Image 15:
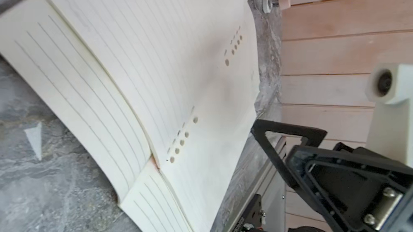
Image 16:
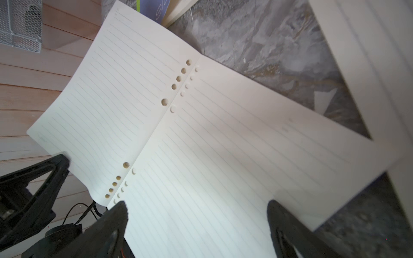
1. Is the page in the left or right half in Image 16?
left
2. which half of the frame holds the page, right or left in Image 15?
left
